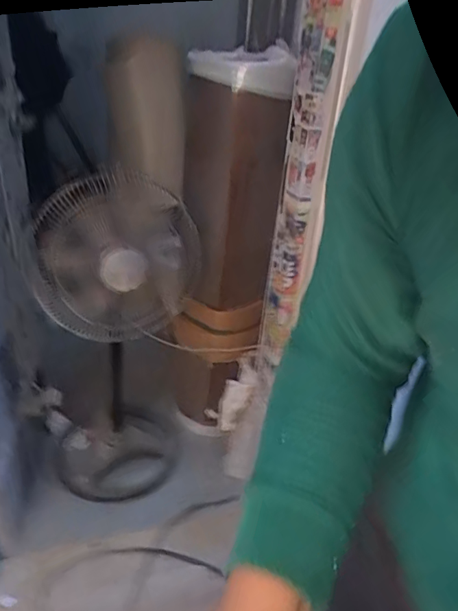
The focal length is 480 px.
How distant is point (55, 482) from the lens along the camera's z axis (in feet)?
5.083

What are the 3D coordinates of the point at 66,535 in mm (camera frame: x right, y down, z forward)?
(-438, 617, 1304)

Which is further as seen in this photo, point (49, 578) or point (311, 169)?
point (49, 578)

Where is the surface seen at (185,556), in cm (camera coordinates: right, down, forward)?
(-11.5, 66.2, 128.2)

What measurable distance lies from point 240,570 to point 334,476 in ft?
0.289

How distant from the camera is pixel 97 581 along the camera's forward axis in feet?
4.013

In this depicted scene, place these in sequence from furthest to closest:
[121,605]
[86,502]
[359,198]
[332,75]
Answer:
[86,502] → [121,605] → [332,75] → [359,198]

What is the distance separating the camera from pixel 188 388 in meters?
1.580

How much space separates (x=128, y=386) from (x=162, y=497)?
38.8 cm

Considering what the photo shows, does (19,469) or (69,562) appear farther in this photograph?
(19,469)

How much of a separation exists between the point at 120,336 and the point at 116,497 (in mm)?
557

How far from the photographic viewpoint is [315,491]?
0.327 meters

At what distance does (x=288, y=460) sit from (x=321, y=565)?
0.067 meters

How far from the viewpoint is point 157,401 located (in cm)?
181.0

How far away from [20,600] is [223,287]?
940 millimetres

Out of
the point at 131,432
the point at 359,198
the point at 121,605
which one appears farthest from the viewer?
the point at 131,432

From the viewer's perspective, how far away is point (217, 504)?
1.430 metres

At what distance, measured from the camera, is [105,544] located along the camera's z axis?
1296mm

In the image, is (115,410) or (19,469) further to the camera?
(115,410)

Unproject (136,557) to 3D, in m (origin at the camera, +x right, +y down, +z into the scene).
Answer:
(-0.243, 0.662, 1.278)

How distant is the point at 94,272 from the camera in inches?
44.60

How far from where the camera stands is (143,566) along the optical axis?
4.128 feet

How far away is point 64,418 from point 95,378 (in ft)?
0.559
